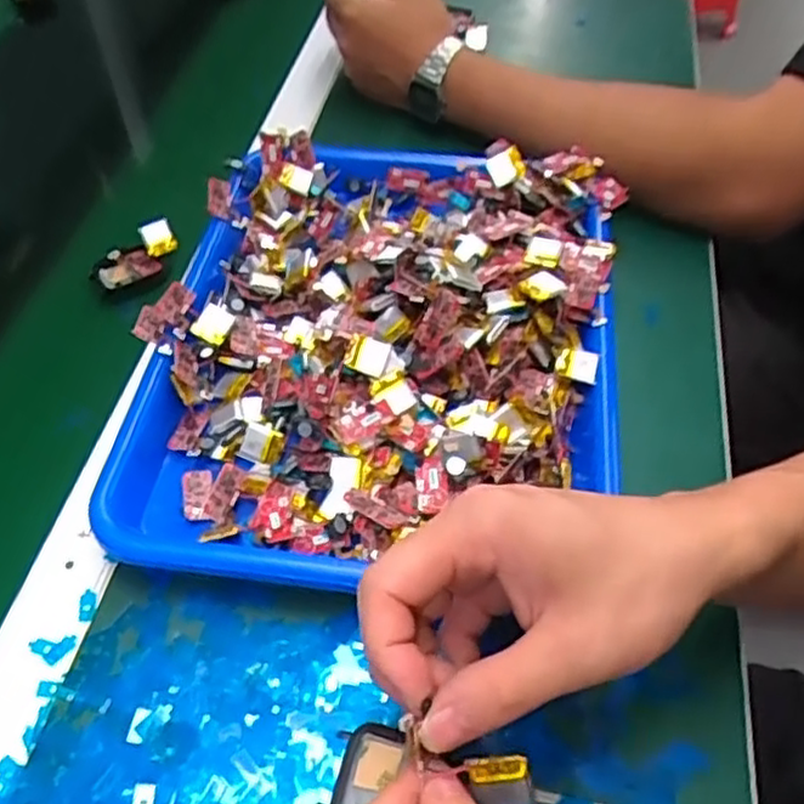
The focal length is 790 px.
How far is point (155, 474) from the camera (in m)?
0.429
